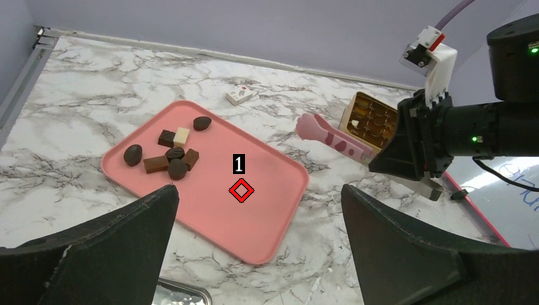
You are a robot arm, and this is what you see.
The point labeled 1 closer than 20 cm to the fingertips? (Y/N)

N

